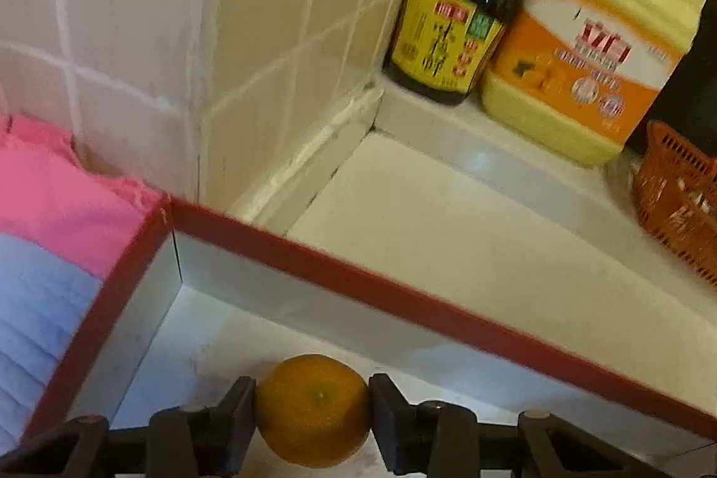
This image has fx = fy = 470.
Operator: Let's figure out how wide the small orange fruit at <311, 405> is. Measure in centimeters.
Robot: 3.1
